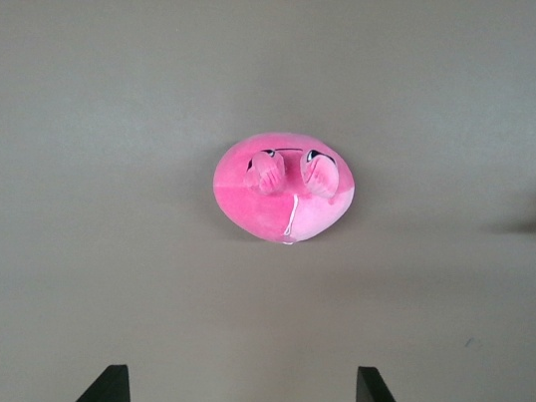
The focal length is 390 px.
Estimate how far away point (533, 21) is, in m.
0.542
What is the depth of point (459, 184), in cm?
58.9
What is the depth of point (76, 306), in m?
0.649
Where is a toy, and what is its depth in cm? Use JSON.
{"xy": [282, 185], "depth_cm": 45.4}
